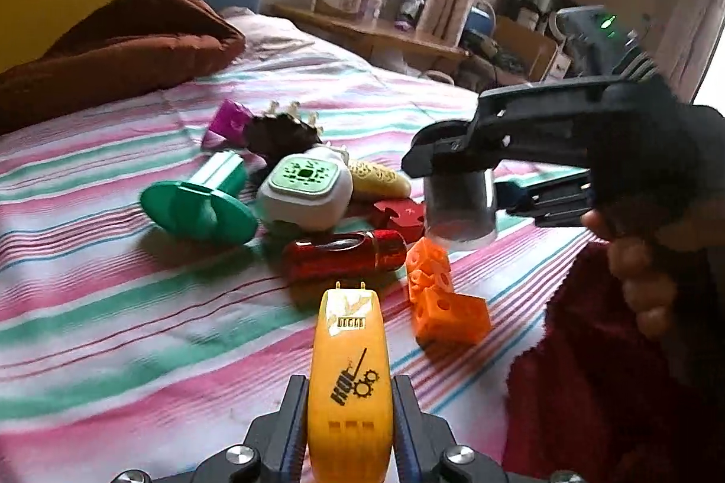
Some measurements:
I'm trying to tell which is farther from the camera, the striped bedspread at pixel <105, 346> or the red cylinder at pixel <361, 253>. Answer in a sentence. When the striped bedspread at pixel <105, 346> and the red cylinder at pixel <361, 253> are compared by camera distance, the farther is the red cylinder.
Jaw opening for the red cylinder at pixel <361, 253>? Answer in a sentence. A grasp on the red cylinder at pixel <361, 253> requires a jaw opening of about 2.5 centimeters.
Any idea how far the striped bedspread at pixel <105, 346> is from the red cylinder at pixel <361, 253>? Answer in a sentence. A string stretched from the striped bedspread at pixel <105, 346> to the red cylinder at pixel <361, 253> would measure 14.8 centimeters.
